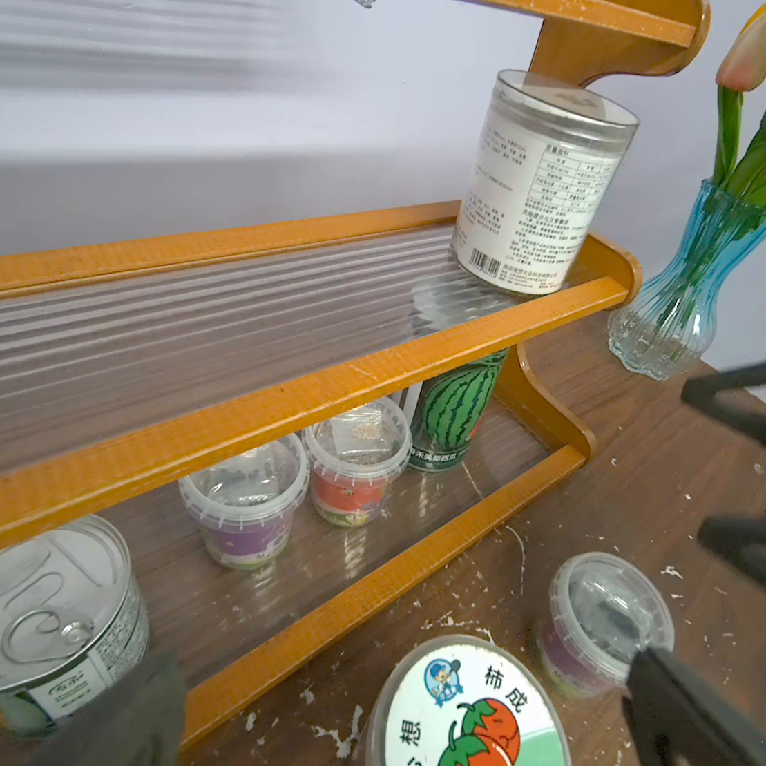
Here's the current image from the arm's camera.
Query: How far ahead of the fingertips, along the approach axis, is the cups near x=246, y=495, in mm? A rough figure will do. Use a full sentence.
Result: Along where the gripper points, the separation between its tips and the cups near x=246, y=495 is 144 mm.
Query: Test item: indicate whether the cups near x=246, y=495 is located left or right of the gripper. Use a full sentence.
Result: To center on the cups near x=246, y=495, the arm must translate left.
